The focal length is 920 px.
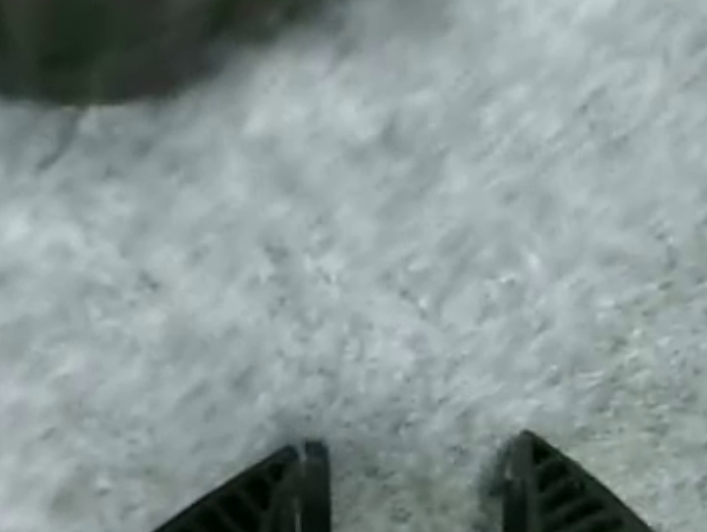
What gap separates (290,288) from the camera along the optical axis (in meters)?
0.111

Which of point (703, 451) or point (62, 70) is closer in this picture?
point (62, 70)

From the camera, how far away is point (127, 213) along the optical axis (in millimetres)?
106

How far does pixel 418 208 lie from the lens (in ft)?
0.367

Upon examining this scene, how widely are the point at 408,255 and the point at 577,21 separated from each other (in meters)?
0.033

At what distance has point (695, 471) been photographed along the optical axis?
12.7 centimetres

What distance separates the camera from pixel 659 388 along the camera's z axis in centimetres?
12.3

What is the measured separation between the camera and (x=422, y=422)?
0.391ft

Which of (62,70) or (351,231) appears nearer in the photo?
(62,70)

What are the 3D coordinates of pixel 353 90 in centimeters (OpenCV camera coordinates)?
(0.0, -2.0, 10.7)

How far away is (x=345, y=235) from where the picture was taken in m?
0.111

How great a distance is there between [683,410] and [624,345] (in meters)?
0.014

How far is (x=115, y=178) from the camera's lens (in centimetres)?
10.5

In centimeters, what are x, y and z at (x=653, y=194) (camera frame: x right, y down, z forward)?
(3.7, -0.9, 11.6)

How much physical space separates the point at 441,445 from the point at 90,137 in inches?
2.28

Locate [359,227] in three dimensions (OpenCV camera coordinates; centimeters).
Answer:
(0.1, -0.5, 11.1)

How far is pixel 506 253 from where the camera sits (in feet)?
0.377

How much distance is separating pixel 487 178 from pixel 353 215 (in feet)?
0.055

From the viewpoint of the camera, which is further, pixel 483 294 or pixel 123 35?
pixel 483 294

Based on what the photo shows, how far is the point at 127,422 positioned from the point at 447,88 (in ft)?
0.182
